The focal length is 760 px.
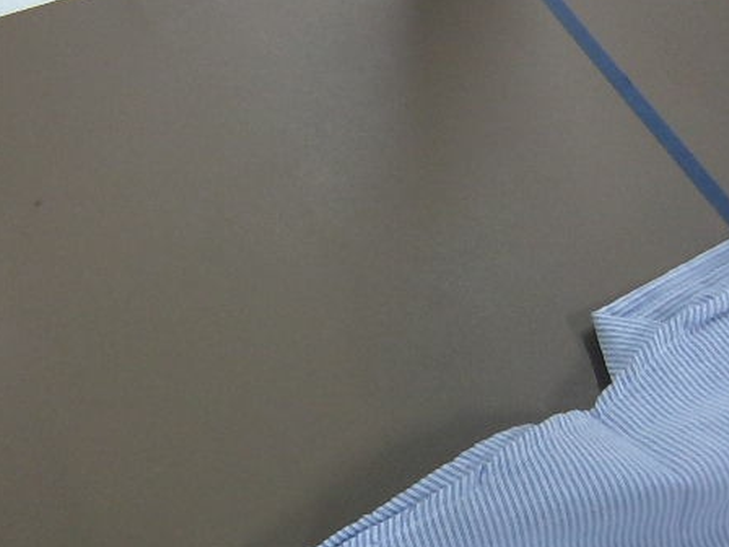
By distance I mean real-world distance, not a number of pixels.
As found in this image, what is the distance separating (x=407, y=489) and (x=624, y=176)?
17.8 centimetres

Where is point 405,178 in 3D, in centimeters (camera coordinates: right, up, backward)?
(1.8, 4.2, -34.6)

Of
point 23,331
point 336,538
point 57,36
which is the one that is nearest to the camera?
point 336,538

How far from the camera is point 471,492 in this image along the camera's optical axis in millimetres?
271

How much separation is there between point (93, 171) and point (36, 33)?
0.301 ft

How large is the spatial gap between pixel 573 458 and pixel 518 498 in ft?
0.088

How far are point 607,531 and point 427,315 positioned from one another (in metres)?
0.105

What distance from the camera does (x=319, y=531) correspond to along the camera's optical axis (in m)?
0.265

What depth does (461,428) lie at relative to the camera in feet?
0.951

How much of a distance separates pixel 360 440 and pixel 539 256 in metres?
0.114

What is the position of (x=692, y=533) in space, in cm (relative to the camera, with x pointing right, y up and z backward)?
(11.6, -9.2, -27.4)

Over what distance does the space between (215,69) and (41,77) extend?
0.272ft

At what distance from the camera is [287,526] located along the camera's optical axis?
0.869 ft

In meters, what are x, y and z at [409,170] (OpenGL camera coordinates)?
(0.020, 0.046, -0.348)

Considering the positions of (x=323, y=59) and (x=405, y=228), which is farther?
(x=323, y=59)

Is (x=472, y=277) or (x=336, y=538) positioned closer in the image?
(x=336, y=538)

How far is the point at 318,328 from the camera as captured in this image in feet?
0.999

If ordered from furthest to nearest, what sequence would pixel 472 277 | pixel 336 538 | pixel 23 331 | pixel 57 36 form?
pixel 57 36 > pixel 472 277 > pixel 23 331 > pixel 336 538

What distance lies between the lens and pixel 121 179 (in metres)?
0.332

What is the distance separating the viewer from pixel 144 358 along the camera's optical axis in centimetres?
29.0

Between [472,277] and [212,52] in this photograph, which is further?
[212,52]

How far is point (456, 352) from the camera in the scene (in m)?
0.305

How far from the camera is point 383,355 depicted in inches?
11.86
